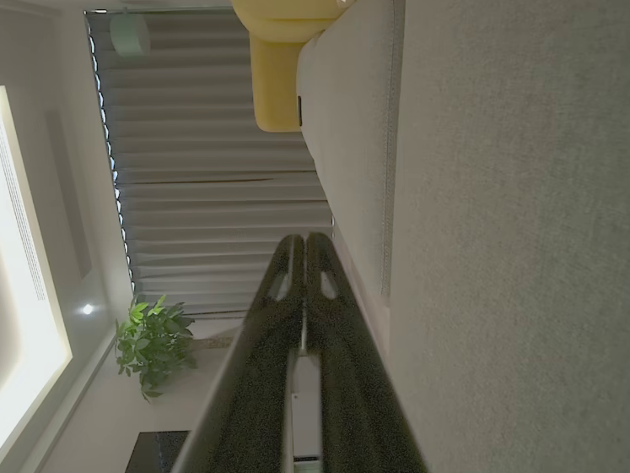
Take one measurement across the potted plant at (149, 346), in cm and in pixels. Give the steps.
True size ≈ 72.1 cm
Opposite edges: (119, 371), (186, 317)
Size in pixels = sqrt((186 - 119)^2 + (371 - 317)^2) = 86 px
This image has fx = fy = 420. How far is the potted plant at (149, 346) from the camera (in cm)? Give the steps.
Depth = focal length * true size / size in pixels = 420 * 72.1 / 86 = 352.1 cm
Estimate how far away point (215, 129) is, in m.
3.921
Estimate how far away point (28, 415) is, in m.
2.594
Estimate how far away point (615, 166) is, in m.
0.144
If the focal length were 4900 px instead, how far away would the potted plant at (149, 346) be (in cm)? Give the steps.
Depth = focal length * true size / size in pixels = 4900 * 72.1 / 86 = 4108.0 cm
